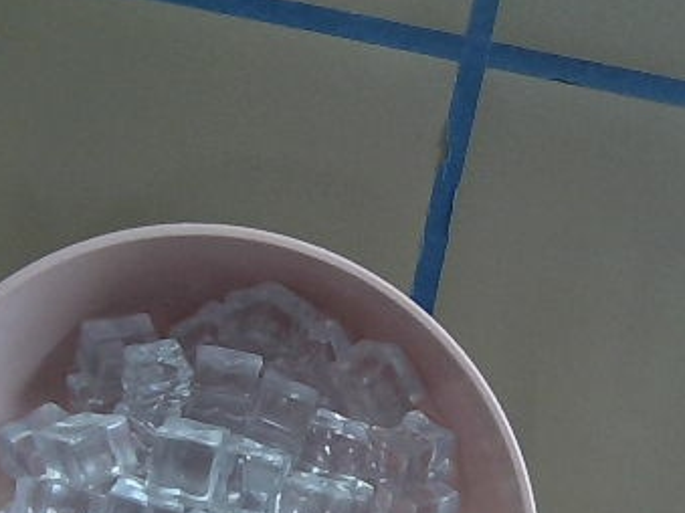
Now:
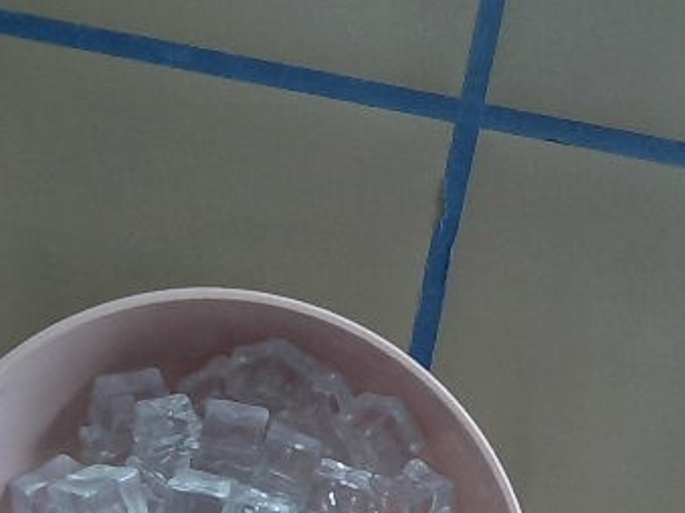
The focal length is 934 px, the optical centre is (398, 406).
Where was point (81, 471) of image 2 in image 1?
[68, 419]
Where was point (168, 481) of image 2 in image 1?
[157, 429]
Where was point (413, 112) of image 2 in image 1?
[416, 50]
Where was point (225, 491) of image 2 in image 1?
[216, 440]
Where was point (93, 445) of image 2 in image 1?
[81, 393]
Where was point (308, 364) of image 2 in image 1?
[304, 310]
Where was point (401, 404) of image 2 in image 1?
[400, 352]
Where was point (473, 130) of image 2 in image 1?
[479, 69]
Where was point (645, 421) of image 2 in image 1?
[654, 375]
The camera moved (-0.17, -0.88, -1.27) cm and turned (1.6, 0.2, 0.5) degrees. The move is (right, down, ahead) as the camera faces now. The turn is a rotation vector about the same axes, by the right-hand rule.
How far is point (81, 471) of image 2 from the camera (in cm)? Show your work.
Same point in image 1: (68, 419)
Lens distortion: small
With the camera's turn undone = (68, 419) rotated by (-1.6, -0.2, -0.5) degrees = (64, 448)
Parallax in y = 448 - 471 = -23 px
Pixels from centre = 448 - 406 = 42 px
Depth = (focal length × move down - pixels from centre × move ahead) / parallax = (934 × (-0.88) - 42 × (-1.27)) / (-23) = (-821.92 - (-53.34)) / (-23) = -768.58 / (-23) = 33.4 cm
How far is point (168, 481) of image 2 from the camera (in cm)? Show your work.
Same point in image 1: (157, 429)
Lens distortion: small
With the camera's turn undone = (157, 429) rotated by (-1.6, -0.2, -0.5) degrees = (154, 457)
Parallax in y = 457 - 481 = -24 px
Pixels from centre = 457 - 406 = 51 px
Depth = (focal length × move down - pixels from centre × move ahead) / parallax = (934 × (-0.88) - 51 × (-1.27)) / (-24) = (-821.92 - (-64.77)) / (-24) = -757.15 / (-24) = 31.5 cm
